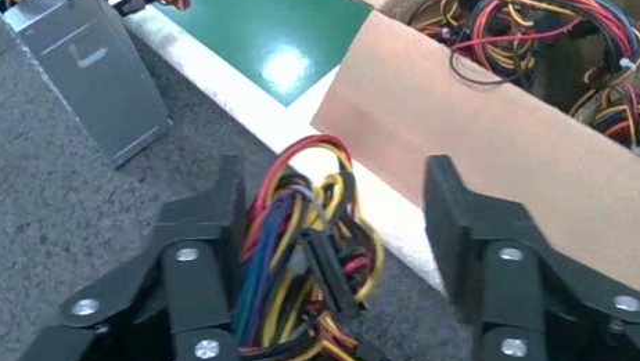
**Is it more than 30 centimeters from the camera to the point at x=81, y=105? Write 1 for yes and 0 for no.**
1

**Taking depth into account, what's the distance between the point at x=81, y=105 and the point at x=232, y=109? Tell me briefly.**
Around 12.6 centimeters.

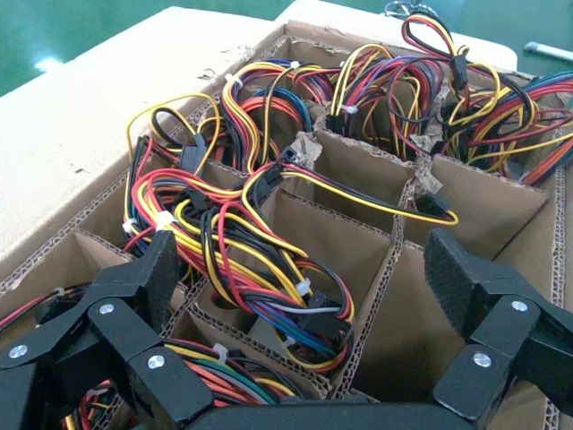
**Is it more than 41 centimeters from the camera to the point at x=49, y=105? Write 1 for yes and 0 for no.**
0

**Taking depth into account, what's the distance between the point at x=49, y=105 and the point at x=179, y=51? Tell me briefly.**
Around 11.4 centimeters.

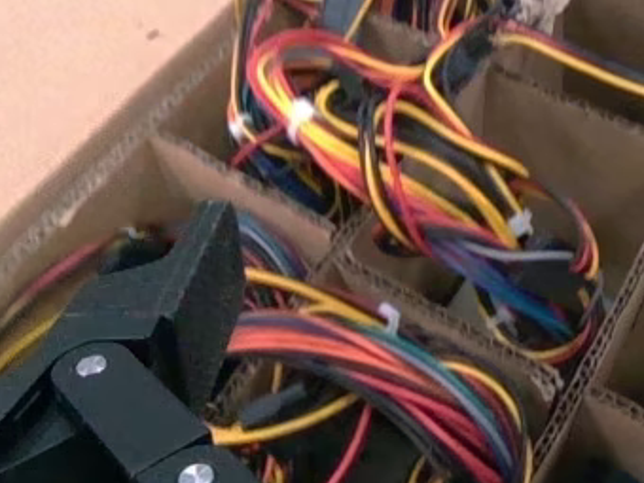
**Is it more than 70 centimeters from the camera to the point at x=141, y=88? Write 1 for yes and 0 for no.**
0

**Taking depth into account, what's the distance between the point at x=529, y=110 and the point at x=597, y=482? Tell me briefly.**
Around 12.7 centimeters.

